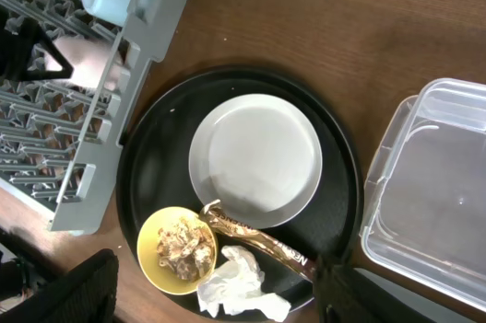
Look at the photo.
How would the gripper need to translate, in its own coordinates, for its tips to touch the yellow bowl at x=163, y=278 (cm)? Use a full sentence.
Relative to the jaws and in their own frame, the yellow bowl at x=163, y=278 is 7.2 centimetres to the left, 26.3 centimetres down and 24.2 centimetres forward.
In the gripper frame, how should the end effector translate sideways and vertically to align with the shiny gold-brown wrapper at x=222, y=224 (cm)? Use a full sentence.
The gripper should go 1.1 centimetres to the right and 17.8 centimetres down.
